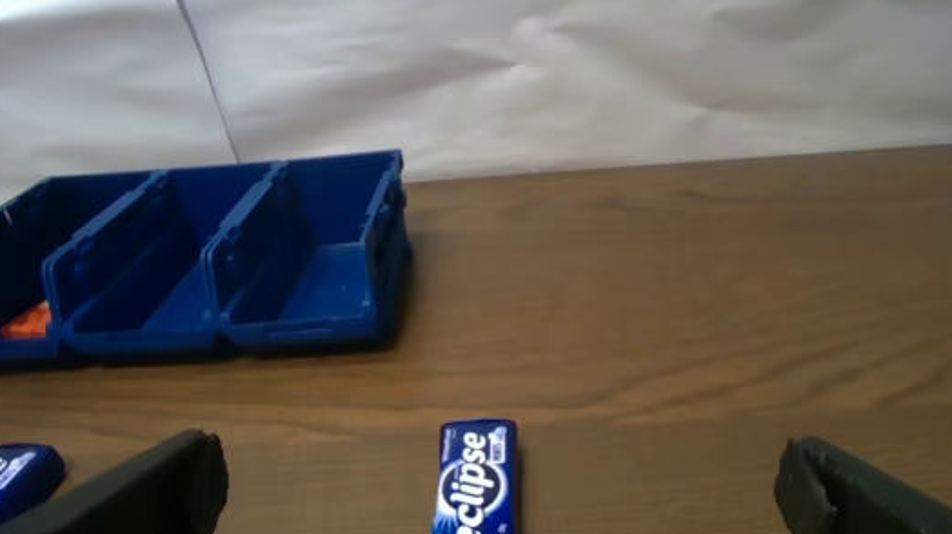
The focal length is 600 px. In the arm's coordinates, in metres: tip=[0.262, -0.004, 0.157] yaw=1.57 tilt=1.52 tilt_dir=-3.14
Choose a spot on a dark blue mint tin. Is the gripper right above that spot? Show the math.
Dark blue mint tin: at (476, 511)
Where the gripper would land: below the image
Gap right in the image ≈ -0.028 m
Gap up in the image ≈ 0.094 m
Image right, in the arm's axes = (cos(yaw), sin(yaw)) = (cos(1.57), sin(1.57)) = (0.001, 1.000)
Image up, in the arm's axes = (-sin(yaw), cos(yaw)) = (-1.000, 0.001)
Move = gap right · image right + gap up · image up = -0.028 · (0.001, 1.000) + 0.094 · (-1.000, 0.001) = (-0.094, -0.028) m
New position = tip + move = (0.262, -0.004) + (-0.094, -0.028) = (0.168, -0.032) m
Distance to move = √((-0.094)² + (-0.028)²) = 0.098 m
Lined up (within 0.02 m)? 0.098 ≥ 0.02, so no
